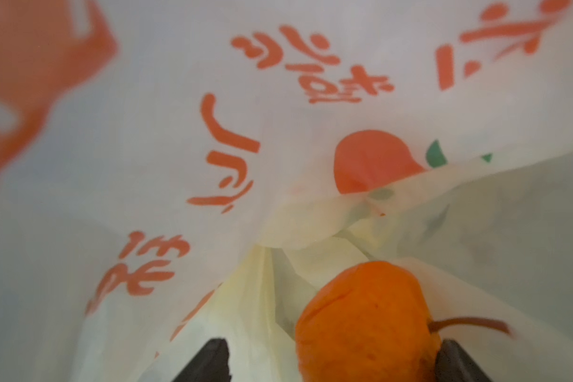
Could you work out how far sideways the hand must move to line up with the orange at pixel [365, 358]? Centering the tool tip on the orange at pixel [365, 358] calls for a sideways translation of 1.1 cm right.
